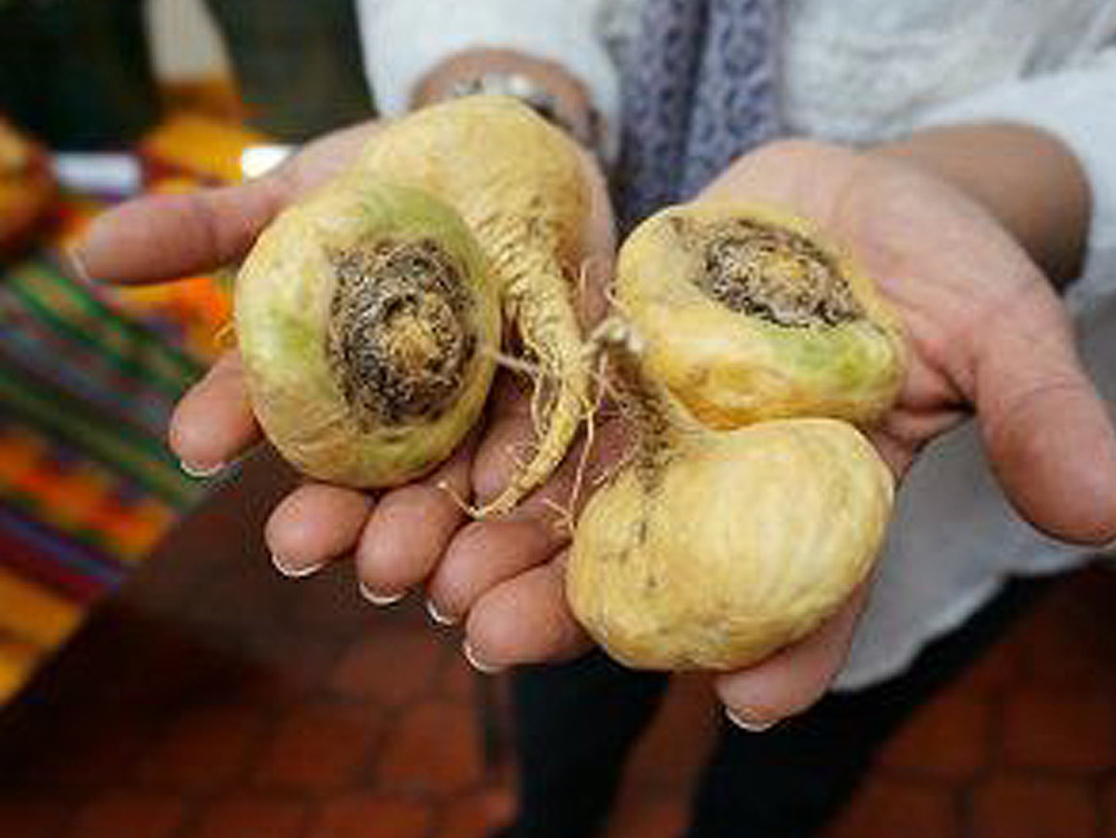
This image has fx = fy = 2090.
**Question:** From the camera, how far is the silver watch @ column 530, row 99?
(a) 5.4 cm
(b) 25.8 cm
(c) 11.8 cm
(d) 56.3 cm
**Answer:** (d)

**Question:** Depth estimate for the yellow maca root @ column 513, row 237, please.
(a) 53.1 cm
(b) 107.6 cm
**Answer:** (a)

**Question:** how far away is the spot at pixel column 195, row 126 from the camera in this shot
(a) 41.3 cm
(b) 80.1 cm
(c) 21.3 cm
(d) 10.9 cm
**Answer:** (b)

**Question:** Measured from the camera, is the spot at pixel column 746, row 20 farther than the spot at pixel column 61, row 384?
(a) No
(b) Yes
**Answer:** (a)

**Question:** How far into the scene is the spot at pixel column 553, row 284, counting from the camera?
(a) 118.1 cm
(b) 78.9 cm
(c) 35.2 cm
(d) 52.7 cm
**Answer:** (d)

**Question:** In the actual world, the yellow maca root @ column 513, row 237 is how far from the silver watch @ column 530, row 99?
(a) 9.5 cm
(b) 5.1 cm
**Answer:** (b)

